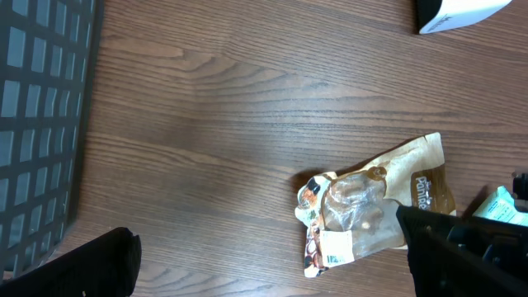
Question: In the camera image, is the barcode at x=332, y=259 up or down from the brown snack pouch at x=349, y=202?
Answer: Down.

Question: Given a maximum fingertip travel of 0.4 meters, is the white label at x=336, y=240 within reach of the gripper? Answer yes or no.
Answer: Yes.

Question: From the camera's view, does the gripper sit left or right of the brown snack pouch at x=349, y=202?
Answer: Left.

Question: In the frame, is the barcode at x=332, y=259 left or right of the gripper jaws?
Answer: Right.

